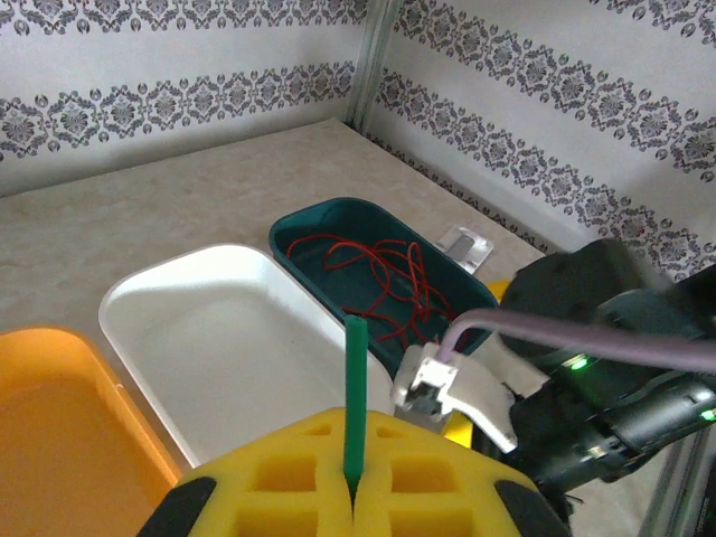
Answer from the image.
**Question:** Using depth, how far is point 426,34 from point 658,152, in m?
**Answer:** ~0.409 m

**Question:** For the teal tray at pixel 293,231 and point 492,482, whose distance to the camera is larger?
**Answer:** The teal tray at pixel 293,231

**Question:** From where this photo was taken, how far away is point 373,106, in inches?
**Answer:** ~34.7 in

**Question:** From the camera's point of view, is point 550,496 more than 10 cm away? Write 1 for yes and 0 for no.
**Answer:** 1

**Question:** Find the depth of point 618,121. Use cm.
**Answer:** ~60.0 cm

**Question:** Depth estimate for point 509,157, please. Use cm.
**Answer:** ~72.7 cm

